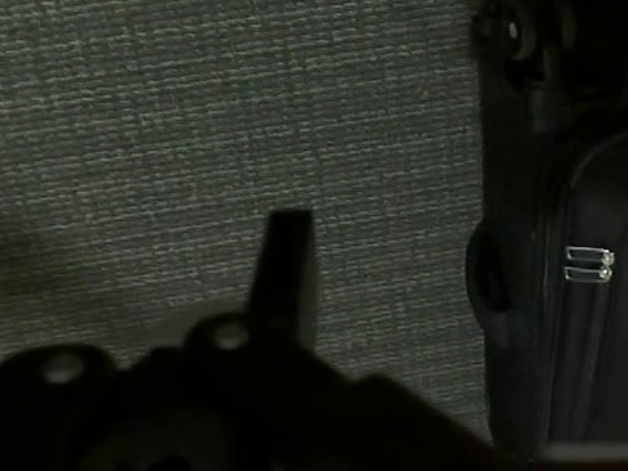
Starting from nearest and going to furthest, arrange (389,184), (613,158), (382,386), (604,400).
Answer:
(382,386), (613,158), (604,400), (389,184)

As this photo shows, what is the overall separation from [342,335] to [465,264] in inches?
6.17

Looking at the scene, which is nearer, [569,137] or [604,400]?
[569,137]

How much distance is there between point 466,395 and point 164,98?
1.642 feet

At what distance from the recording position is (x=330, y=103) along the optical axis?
0.916m

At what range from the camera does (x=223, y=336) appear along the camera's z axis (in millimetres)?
117

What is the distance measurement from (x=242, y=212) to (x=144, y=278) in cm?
12.4

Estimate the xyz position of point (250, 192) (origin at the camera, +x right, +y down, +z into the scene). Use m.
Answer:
(-0.063, -0.044, 0.958)

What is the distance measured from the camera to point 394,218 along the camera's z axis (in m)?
0.987

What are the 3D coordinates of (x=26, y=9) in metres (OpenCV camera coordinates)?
(-0.254, -0.202, 0.849)

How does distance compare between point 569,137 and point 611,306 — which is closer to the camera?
point 569,137

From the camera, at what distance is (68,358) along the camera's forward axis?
11.2 cm

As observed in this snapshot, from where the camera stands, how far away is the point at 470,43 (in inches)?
35.29

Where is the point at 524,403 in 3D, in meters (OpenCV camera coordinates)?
(0.201, 0.159, 0.901)

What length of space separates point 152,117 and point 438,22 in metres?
0.287

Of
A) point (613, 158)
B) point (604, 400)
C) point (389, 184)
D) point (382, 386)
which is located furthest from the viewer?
point (389, 184)

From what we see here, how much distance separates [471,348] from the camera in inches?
42.59

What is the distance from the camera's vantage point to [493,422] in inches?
42.88

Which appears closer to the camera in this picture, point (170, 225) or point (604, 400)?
point (604, 400)

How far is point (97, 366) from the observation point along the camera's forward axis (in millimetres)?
113

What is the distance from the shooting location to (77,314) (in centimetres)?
101.4

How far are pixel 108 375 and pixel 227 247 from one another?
34.56 inches

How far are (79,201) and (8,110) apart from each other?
0.111m
